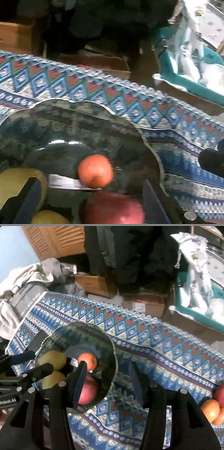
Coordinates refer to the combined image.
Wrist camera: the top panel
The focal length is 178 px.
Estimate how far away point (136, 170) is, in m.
0.243
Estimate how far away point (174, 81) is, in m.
0.453
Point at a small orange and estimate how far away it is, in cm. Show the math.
Position in the image: (95, 171)
Endpoints: (78, 178), (112, 165)
Size in pixels = √((112 − 78)² + (178 − 165)²) = 36 px
Real size ≈ 4.6 cm
Distance from the camera = focal length × real size ÷ size in pixels = 178 × 4.6 ÷ 36 = 22.7 cm
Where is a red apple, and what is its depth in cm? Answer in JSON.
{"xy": [114, 217], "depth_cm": 17.5}
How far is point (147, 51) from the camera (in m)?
0.553
